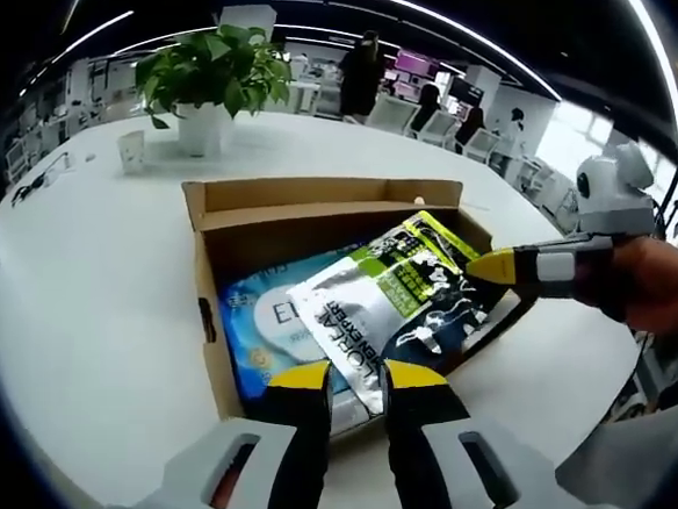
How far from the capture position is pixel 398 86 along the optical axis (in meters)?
2.797

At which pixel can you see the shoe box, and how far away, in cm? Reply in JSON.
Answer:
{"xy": [327, 228], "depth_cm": 21.5}

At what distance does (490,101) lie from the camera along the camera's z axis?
4733 millimetres

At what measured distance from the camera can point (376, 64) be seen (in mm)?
2035

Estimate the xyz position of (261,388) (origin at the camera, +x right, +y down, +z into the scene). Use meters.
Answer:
(-0.055, 0.091, 0.145)

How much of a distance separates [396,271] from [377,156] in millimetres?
547

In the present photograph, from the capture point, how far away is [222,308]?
183 mm

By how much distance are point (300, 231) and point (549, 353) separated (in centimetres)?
36.8

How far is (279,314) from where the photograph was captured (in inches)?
7.34

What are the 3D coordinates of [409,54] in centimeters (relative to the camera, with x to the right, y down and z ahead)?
(87.6, -271.7, 239.8)

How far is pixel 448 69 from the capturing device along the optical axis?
488.5 centimetres

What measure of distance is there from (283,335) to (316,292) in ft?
0.142

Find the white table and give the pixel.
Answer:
(95, 303)

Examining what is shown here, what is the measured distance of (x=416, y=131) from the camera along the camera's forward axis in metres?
2.342

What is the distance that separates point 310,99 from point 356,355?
3.367 metres

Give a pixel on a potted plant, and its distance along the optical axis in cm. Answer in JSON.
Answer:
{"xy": [211, 77], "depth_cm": 31.0}

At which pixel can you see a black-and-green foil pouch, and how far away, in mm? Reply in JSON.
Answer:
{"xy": [403, 298], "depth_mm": 182}

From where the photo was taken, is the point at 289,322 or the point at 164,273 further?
the point at 164,273

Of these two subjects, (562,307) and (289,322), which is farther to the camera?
(562,307)

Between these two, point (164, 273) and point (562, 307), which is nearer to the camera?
point (164, 273)

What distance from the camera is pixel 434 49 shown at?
14.366ft
